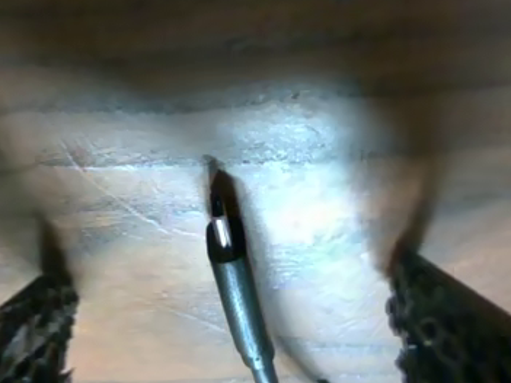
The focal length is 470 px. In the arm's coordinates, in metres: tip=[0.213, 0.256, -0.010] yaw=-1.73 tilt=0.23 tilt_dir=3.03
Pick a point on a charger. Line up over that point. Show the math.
Charger: pixel (232, 264)
Going straight down, the gripper lands at: (215, 287)
Offset right in the image: about 0.003 m
Offset up in the image: about 0.022 m
Image right, in the arm's axes = (cos(yaw), sin(yaw)) = (cos(-1.73), sin(-1.73)) = (-0.159, -0.987)
Image up, in the arm's axes = (-sin(yaw), cos(yaw)) = (0.987, -0.159)
Move = offset right * image right + offset up * image up = 0.003 * (-0.159, -0.987) + 0.022 * (0.987, -0.159) = (0.021, -0.006) m
New position = tip + move = (0.213, 0.256) + (0.021, -0.006) = (0.234, 0.250) m
Distance to move = sqrt(0.021^2 + (-0.006)^2) = 0.022 m
Lined up before moving (within 0.02 m)? 0.022 >= 0.02, so no
